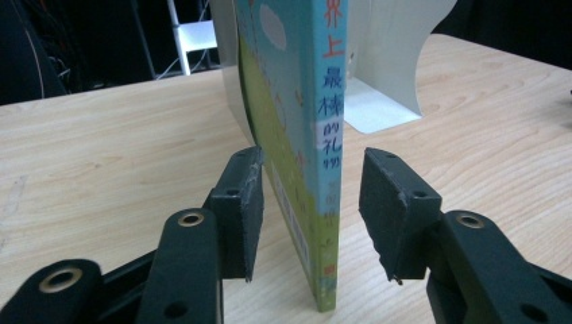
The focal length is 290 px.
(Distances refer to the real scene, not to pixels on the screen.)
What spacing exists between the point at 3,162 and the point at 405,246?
1.230ft

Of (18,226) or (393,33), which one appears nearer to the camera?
(18,226)

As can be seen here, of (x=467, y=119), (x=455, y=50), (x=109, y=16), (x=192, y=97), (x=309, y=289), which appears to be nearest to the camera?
(x=309, y=289)

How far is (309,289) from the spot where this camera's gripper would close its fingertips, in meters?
0.09

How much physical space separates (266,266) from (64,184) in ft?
0.67

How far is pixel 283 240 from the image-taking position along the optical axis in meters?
0.21

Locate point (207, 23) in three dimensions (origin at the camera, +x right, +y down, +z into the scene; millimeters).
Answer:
(-461, -811, 1703)

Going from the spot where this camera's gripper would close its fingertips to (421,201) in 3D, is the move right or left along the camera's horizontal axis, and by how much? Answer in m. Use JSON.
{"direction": "right", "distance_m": 0.025}

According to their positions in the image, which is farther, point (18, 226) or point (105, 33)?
point (105, 33)

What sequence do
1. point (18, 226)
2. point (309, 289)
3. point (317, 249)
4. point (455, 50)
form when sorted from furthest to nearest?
point (455, 50)
point (18, 226)
point (309, 289)
point (317, 249)

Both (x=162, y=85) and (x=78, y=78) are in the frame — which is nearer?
(x=162, y=85)

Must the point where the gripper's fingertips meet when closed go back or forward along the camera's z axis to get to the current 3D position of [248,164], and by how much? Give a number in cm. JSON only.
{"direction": "back", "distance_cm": 2.3}

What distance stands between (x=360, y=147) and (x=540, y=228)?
152mm

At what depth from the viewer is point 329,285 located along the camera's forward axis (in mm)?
148

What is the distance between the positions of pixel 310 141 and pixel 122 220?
19.5 centimetres

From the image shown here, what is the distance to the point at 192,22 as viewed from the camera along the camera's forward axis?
172.9 cm

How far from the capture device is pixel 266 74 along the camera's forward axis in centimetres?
14.5

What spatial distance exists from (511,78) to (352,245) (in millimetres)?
409

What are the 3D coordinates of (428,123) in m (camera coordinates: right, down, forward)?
(0.162, -0.044, 0.332)

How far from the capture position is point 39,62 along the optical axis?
1115 millimetres

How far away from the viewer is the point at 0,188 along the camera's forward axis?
0.26 meters

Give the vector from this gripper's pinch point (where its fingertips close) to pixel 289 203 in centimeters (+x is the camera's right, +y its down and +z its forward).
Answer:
(-0.8, 1.6, 5.7)

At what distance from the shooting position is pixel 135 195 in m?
0.25

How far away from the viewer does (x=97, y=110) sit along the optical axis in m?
0.37

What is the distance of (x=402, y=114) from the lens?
13.73 inches

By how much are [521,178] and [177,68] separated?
1979mm

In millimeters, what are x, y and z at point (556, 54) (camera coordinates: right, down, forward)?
(1004, -401, 1083)
